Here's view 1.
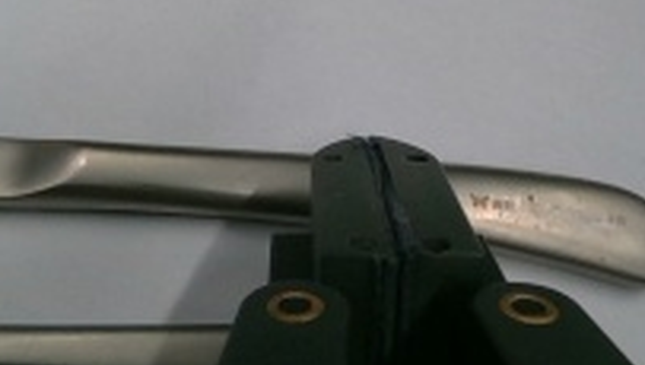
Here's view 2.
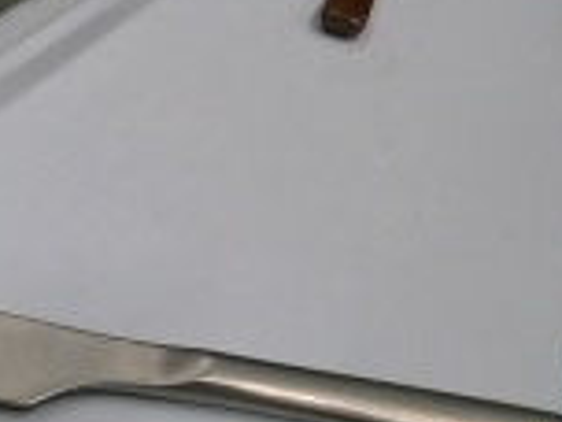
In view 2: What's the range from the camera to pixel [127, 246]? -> About 193mm from the camera.
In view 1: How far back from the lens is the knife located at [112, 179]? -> Around 116mm.
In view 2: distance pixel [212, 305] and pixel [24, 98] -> Somewhere around 89mm.
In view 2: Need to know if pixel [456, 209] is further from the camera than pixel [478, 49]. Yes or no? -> no
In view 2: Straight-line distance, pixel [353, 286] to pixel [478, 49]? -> 133mm or so.
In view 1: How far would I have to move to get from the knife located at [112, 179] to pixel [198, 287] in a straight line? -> Approximately 24mm.
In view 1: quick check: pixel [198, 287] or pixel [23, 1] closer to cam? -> Pixel [198, 287] is closer.
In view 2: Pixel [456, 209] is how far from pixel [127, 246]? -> Roughly 93mm in a straight line.
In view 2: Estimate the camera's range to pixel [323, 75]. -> Approximately 268mm.
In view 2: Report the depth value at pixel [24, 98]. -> Roughly 226mm from the viewpoint.
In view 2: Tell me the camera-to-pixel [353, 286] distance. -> Approximately 201mm.
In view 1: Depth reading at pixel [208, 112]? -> The depth is 129mm.
